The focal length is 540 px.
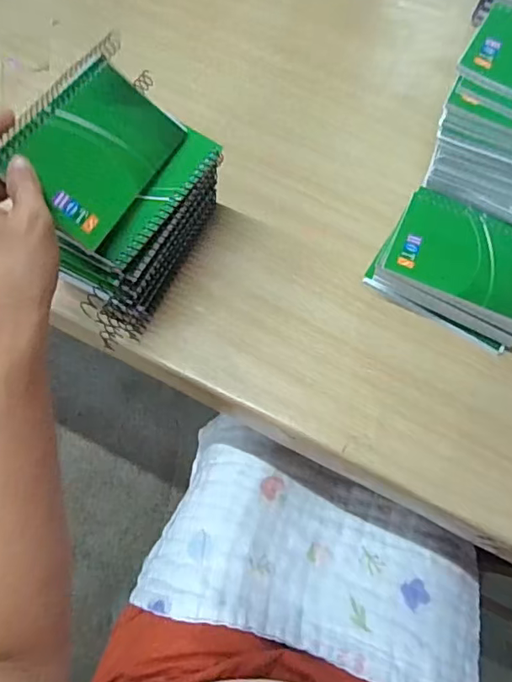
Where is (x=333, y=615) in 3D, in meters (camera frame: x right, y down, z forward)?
(0.076, 0.272, 0.533)

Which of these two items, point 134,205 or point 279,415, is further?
point 279,415

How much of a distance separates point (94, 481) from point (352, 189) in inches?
40.69

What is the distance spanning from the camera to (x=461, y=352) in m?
0.469

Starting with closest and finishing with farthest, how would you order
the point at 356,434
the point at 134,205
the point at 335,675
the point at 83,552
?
the point at 134,205 → the point at 356,434 → the point at 335,675 → the point at 83,552

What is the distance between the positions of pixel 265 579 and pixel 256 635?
0.049 metres

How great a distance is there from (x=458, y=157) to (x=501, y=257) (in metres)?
0.088

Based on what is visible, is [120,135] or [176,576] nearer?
[120,135]

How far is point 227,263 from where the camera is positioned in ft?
1.614

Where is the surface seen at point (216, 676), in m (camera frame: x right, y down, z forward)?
(-0.035, 0.293, 0.469)

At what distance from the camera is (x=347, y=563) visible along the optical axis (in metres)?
0.558

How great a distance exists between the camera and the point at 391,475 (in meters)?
0.434

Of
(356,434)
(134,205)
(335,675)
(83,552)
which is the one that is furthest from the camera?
(83,552)

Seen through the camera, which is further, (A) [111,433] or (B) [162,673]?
(A) [111,433]

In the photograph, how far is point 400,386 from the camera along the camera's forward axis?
0.453m

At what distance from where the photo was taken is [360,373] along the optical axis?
45.5cm

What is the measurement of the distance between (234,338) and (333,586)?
282 mm

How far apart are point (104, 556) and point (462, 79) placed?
1.220 meters

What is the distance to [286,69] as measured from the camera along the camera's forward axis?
22.90 inches

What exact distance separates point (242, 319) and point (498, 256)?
0.217 metres

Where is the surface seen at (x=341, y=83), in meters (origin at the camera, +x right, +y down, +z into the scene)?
(0.090, -0.272, 0.581)

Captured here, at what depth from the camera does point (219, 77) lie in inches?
22.30

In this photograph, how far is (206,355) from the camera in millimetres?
452
